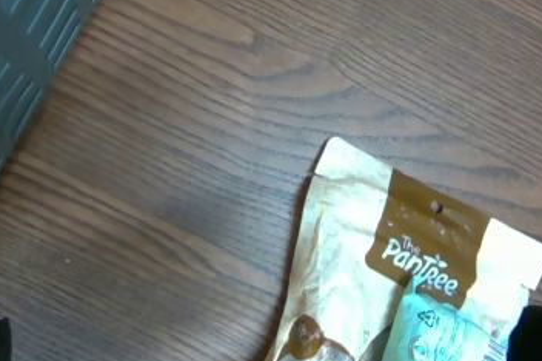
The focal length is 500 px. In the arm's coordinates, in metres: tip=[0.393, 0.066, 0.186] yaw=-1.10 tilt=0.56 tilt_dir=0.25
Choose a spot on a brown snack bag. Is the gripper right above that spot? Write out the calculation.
Brown snack bag: pixel (385, 232)
Where the gripper would land: (195, 245)
Gap right in the picture ~ 0.106 m
Gap up in the picture ~ 0.009 m
Picture right, in the arm's axes = (cos(yaw), sin(yaw)) = (cos(-1.10), sin(-1.10)) = (0.454, -0.891)
Picture up, in the arm's axes = (-sin(yaw), cos(yaw)) = (0.891, 0.454)
Move = gap right * picture right + gap up * picture up = 0.106 * (0.454, -0.891) + 0.009 * (0.891, 0.454) = (0.056, -0.090) m
Target = tip + move = (0.393, 0.066) + (0.056, -0.090) = (0.449, -0.024) m
Distance to move = sqrt(0.056**2 + (-0.090)**2) = 0.106 m
Lined up (within 0.02 m)? 0.106 >= 0.02, so no
